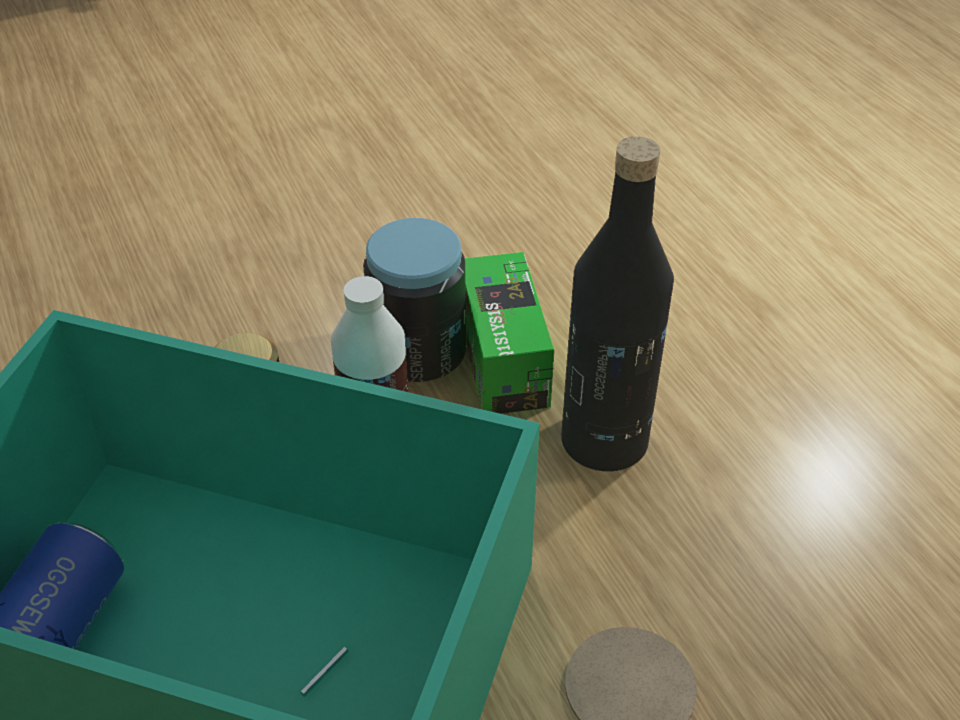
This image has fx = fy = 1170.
From the camera, how far is the jar seen at 422,291?
(A) 177.2 cm
(B) 55.1 cm
(C) 30.7 cm
(D) 98.8 cm
D
Guess how far the bottle seen at 618,322 is from the lens.
(A) 87.2 cm
(B) 150.4 cm
A
Depth reading at the spot at 809,416?
(A) 154.2 cm
(B) 103.8 cm
B
How far from the camera would you say the box seen at 507,335 is?
(A) 11.1 cm
(B) 100.5 cm
(C) 23.2 cm
(D) 48.3 cm
B
Quick one: depth of the spot at 210,460?
(A) 835.0 cm
(B) 403.5 cm
(C) 94.2 cm
(D) 195.0 cm
C
